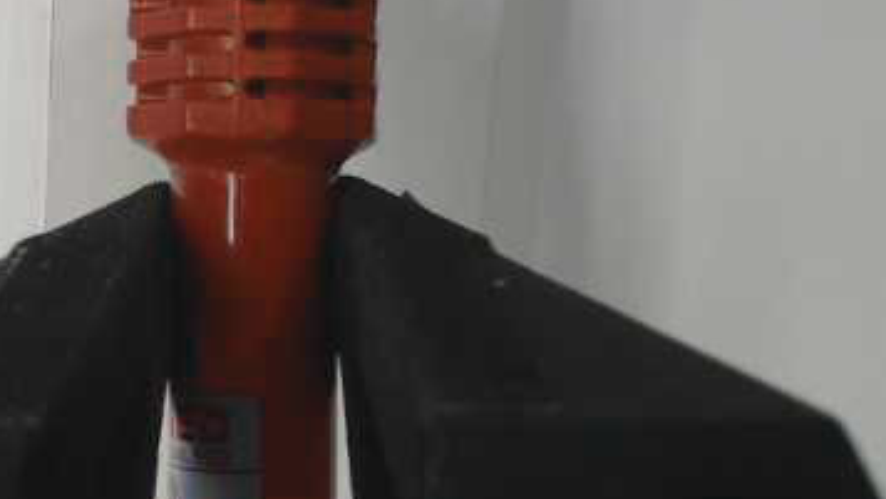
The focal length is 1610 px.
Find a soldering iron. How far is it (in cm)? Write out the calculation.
Location: (246, 366)
Opposite edges: (130, 117), (373, 121)
Size in pixels = sqrt((373 - 130)**2 + (121 - 117)**2) = 243 px
Actual size ~ 2.3 cm
Depth = focal length * actual size / size in pixels = 1610 * 2.3 / 243 = 15.2 cm
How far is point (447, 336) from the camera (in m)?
0.102
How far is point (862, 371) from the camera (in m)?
0.238
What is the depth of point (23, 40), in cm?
21.9
